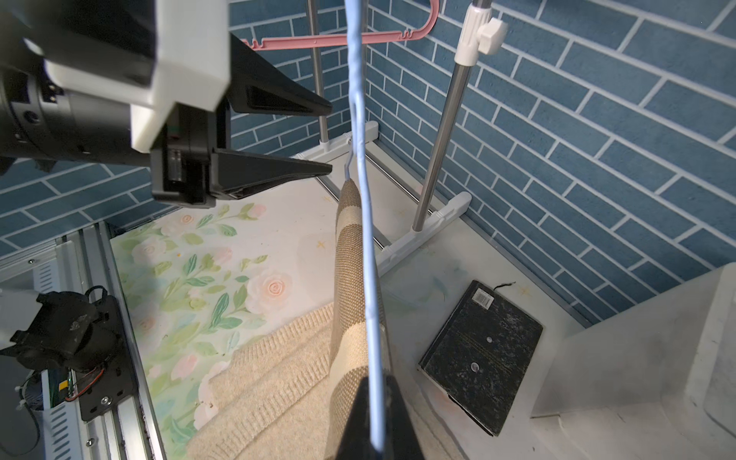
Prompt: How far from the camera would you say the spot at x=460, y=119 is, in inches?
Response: roughly 23.0 inches

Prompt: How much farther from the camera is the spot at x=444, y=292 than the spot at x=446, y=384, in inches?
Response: roughly 4.6 inches

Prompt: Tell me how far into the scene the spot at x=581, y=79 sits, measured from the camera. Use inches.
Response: roughly 15.3 inches

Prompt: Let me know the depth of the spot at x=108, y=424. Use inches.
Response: roughly 15.8 inches

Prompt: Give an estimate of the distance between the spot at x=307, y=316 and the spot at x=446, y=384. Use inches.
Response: roughly 10.9 inches

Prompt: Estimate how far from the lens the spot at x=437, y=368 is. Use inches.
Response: roughly 17.8 inches

